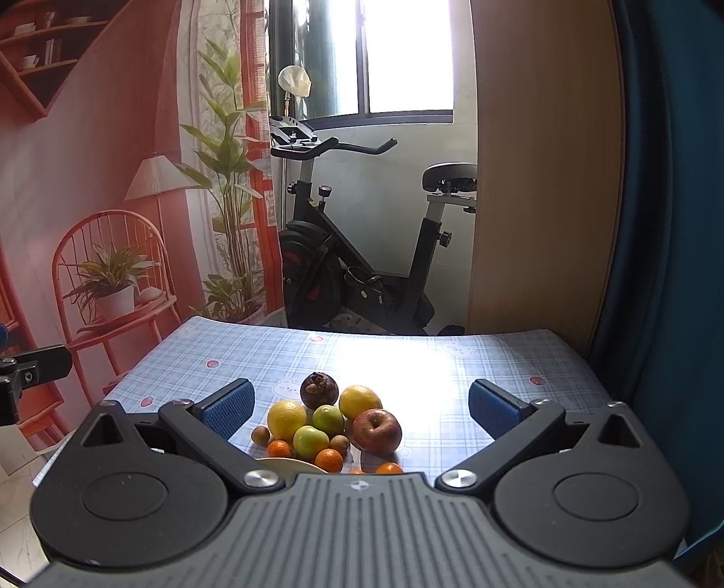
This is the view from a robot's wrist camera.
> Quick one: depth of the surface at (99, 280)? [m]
0.801m
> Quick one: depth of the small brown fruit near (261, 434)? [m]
0.432m
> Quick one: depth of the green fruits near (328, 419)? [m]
0.443m
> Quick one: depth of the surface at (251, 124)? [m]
1.121m
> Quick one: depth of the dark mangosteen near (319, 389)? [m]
0.483m
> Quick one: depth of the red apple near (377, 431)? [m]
0.398m
